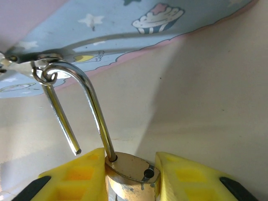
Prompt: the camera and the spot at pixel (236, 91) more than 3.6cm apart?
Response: yes

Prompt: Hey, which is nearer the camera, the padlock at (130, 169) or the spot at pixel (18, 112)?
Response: the padlock at (130, 169)

